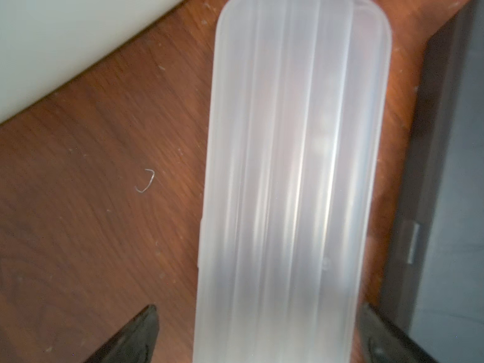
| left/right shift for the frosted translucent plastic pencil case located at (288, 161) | Right: 1.5 centimeters |
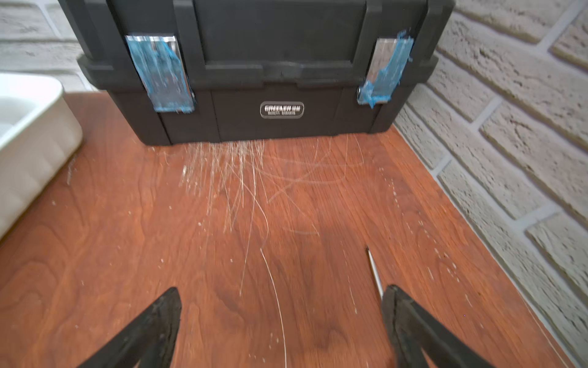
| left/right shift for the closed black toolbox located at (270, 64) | Left: 1.6 centimeters |
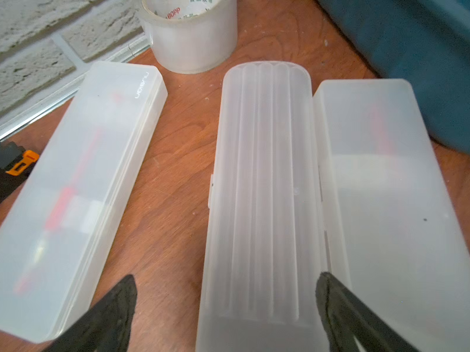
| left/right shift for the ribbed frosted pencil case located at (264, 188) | Right: 2.5 centimeters |
